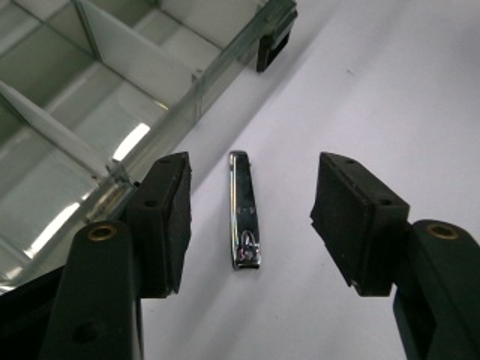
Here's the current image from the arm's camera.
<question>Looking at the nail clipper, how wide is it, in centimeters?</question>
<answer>1.1 centimetres</answer>
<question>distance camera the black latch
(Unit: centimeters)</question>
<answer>16.1 centimetres</answer>
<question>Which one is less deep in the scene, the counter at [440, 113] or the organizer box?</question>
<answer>the organizer box</answer>
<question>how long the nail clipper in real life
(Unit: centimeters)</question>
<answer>5.6 centimetres</answer>
